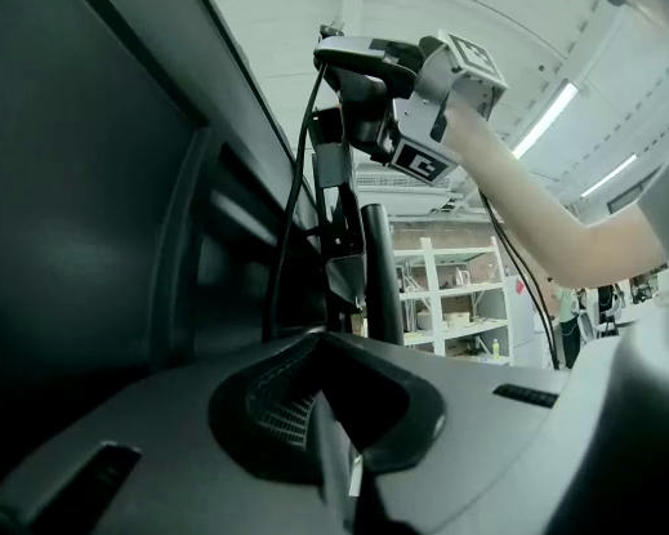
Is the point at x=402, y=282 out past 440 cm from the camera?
Nope
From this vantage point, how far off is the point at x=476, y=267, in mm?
2449 mm
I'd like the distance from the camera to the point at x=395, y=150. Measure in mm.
149 mm
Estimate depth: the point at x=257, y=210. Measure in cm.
16.1 cm
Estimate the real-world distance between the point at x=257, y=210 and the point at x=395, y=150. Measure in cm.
13.5 cm
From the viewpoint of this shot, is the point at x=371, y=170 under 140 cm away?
Nope
